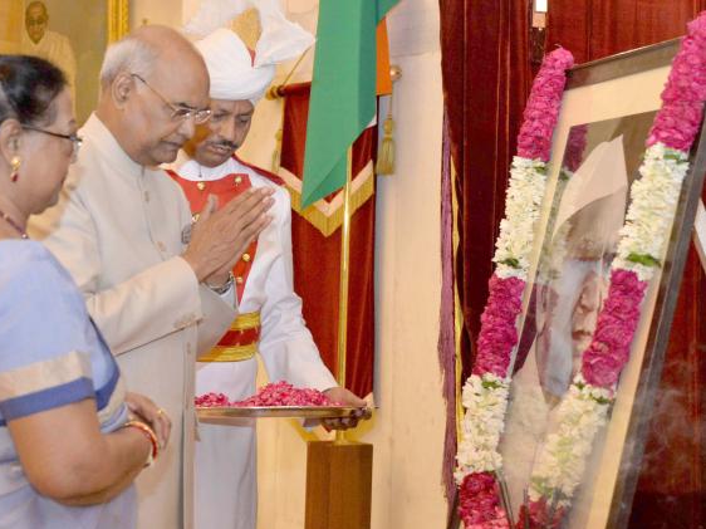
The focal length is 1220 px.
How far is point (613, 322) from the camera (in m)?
3.244
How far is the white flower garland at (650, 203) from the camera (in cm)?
321.1
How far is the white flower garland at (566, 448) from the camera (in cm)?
336.5
